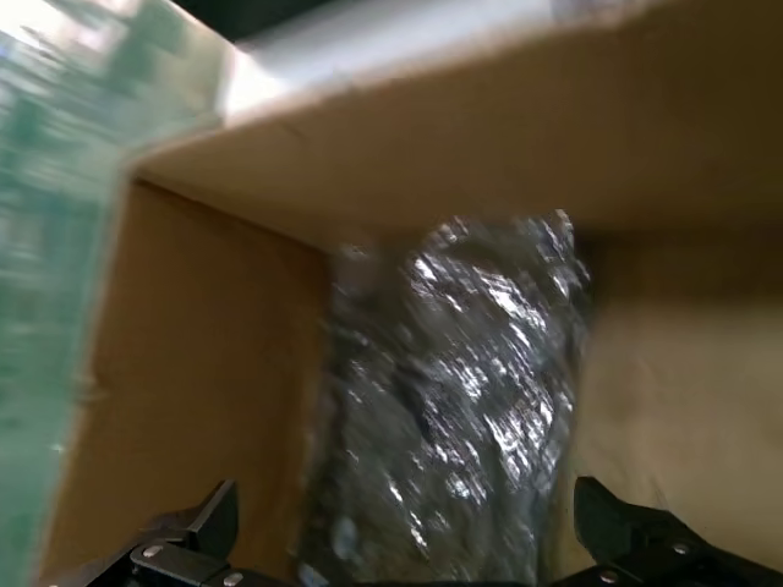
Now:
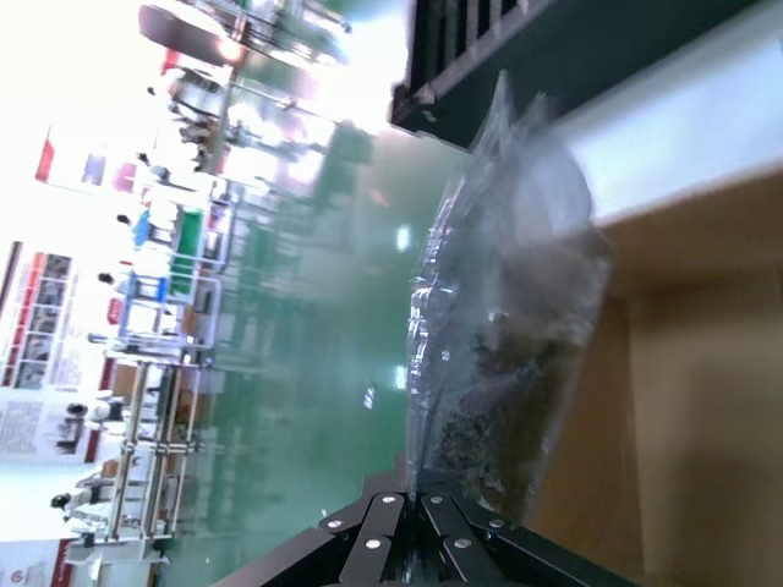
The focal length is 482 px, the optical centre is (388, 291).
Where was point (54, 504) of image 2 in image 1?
out of view
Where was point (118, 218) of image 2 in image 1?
out of view
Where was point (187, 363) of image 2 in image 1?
out of view
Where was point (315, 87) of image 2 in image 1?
out of view
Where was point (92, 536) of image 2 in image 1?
out of view
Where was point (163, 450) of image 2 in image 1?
out of view
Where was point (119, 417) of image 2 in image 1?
out of view
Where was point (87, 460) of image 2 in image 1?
out of view
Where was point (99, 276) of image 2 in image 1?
out of view
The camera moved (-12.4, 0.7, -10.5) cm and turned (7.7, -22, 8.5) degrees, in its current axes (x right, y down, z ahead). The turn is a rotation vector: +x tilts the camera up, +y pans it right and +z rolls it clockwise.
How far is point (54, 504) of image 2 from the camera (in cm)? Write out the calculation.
Same point in image 1: out of view, so can't triangulate
Depth ≈ 542.1 cm
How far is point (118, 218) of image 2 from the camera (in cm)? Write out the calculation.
Same point in image 1: out of view, so can't triangulate
Depth ≈ 622.1 cm
